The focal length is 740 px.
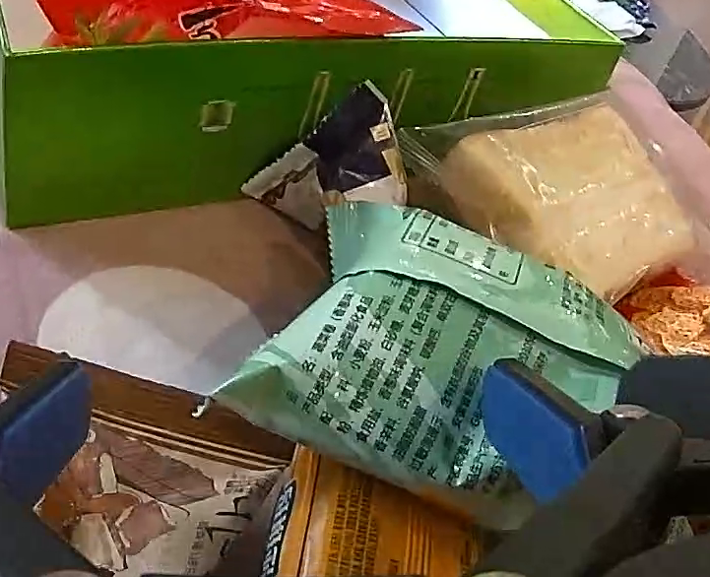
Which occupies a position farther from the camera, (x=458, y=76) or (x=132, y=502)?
(x=458, y=76)

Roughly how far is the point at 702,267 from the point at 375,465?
0.802ft

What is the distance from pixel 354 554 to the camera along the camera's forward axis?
0.145 meters

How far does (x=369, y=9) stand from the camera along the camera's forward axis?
236mm

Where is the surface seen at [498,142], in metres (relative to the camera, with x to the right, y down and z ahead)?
(0.049, -0.049, 0.244)

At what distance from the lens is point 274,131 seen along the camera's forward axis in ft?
0.799

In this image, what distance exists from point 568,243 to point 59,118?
6.30 inches

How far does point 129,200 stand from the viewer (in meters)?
0.236

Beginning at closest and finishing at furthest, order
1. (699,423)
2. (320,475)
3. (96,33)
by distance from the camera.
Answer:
(699,423) → (320,475) → (96,33)

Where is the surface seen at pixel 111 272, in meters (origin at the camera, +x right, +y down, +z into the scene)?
(-0.076, -0.004, 0.224)

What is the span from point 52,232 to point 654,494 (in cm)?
20.0

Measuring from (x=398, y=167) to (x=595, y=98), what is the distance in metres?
0.118

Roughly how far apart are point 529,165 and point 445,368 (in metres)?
0.113

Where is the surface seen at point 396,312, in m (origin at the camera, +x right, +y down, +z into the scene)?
(0.009, 0.005, 0.154)

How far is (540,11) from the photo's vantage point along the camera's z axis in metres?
0.351

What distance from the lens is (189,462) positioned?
16.8cm

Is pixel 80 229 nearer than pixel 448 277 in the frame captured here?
No

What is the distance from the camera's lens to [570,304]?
0.541 feet

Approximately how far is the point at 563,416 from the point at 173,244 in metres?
0.160

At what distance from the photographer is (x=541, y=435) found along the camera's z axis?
0.120 m

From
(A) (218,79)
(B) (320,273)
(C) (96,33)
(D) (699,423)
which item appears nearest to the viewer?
(D) (699,423)

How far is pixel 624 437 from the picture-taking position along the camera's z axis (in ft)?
0.325

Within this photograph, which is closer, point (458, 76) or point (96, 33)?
point (96, 33)
